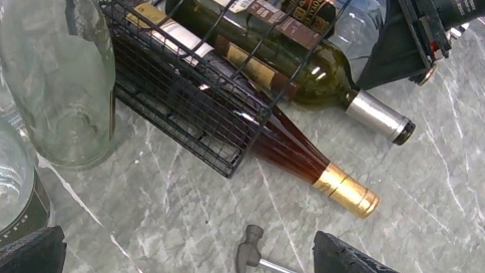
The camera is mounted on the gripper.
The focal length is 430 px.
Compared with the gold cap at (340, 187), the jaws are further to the left in the image.
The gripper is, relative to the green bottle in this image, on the left.
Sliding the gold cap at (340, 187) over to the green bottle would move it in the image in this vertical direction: up.
